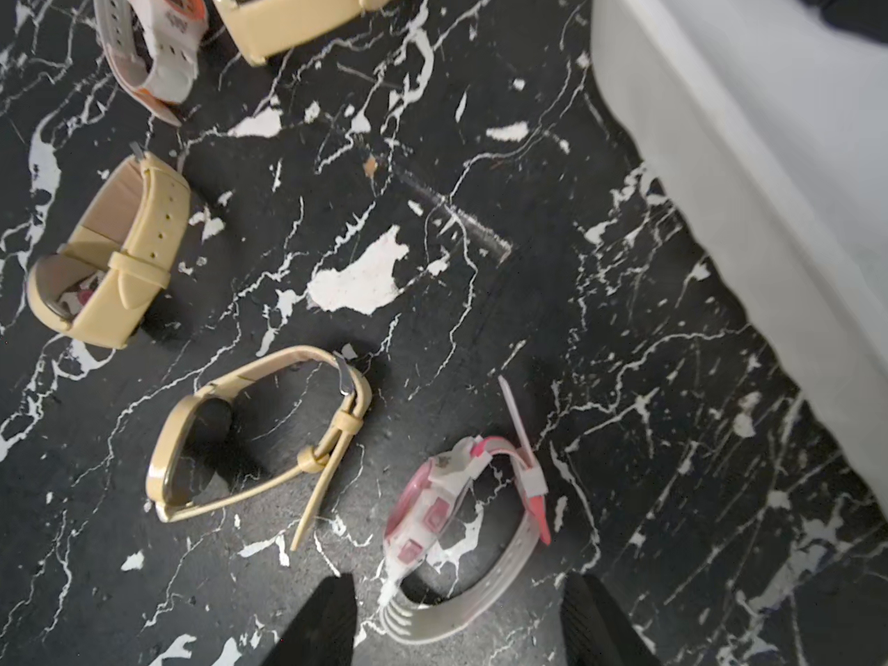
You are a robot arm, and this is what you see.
[request] How far forward, along the gripper's axis, is the pink-and-white watch near 447,509 from the tips of the jaws? No need to be exact.
[reply] Something like 36 mm.
[request] Could you tell me how far to the left or right the pink-and-white watch near 447,509 is from the fingers? No need to be exact.
[reply] About 5 mm left.
